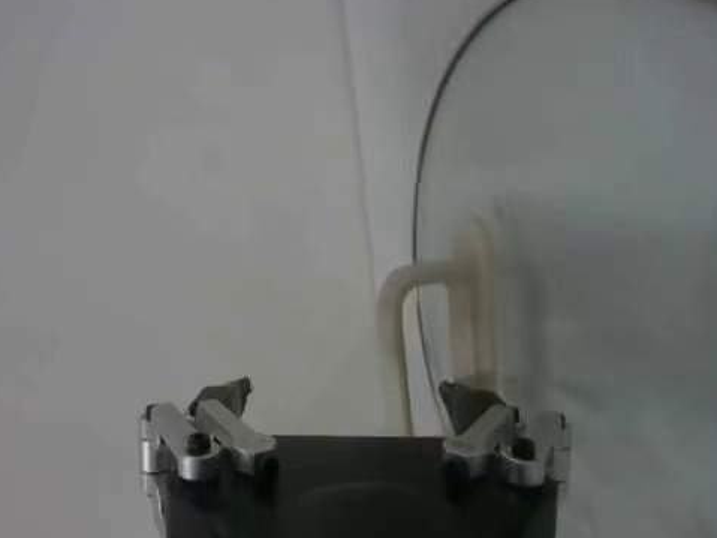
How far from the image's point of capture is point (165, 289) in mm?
450

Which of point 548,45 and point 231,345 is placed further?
point 231,345

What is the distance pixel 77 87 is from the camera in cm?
39.7

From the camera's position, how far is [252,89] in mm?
430

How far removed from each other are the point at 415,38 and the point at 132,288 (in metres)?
0.325

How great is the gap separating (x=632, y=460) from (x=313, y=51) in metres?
0.392

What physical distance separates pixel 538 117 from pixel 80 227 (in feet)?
1.289

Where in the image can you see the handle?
[395,339]

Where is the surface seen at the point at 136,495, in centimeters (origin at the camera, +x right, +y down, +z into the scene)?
(-22.7, 23.1, 48.8)

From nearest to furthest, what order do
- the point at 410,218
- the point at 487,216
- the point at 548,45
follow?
the point at 548,45 → the point at 487,216 → the point at 410,218

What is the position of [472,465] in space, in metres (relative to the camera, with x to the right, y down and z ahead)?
(0.033, 0.058, 0.148)

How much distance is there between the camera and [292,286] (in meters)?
0.477

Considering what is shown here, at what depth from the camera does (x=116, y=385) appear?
45.9cm

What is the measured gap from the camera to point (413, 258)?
0.341 metres

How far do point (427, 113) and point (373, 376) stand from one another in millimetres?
303

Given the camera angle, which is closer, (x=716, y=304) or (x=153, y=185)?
(x=716, y=304)

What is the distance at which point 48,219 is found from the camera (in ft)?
1.359

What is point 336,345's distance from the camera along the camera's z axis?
500 millimetres
